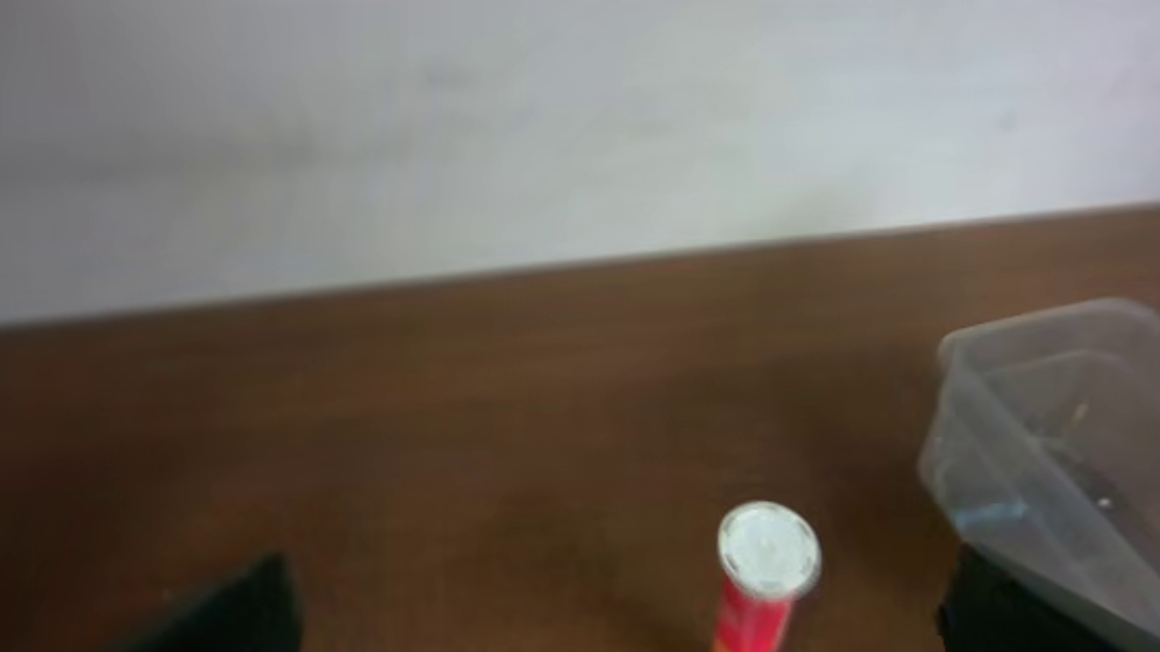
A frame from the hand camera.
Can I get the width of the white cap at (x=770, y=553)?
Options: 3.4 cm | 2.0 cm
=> 3.4 cm
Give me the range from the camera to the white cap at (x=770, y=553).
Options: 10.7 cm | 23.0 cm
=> 23.0 cm
